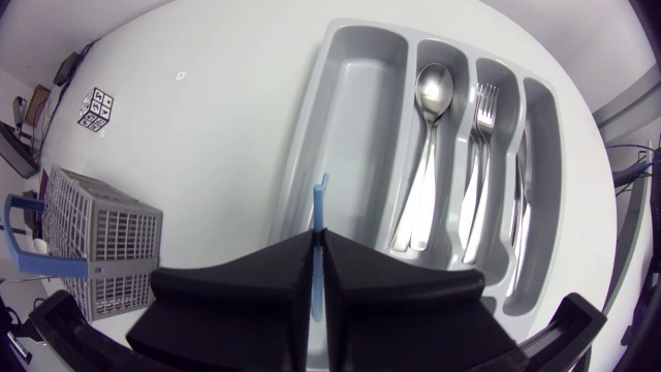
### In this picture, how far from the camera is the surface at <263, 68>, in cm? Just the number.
27.7

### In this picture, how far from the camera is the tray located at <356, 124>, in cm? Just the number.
24.2

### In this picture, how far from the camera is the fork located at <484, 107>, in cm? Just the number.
21.0

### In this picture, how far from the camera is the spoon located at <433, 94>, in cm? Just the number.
21.6

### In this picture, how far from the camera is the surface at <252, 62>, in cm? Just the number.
28.2

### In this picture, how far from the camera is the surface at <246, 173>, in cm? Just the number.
24.8

